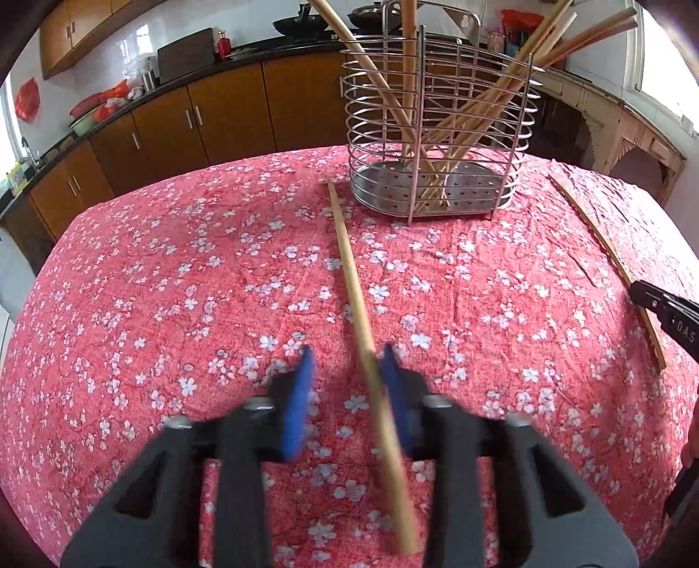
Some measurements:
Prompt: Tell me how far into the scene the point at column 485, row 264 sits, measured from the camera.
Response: 16.4 cm.

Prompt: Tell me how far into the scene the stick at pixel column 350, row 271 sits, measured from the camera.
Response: 15.7 cm.

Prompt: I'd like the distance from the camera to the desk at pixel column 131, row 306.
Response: 15.3 cm.

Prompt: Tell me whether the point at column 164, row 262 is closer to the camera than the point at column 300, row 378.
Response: Nope.

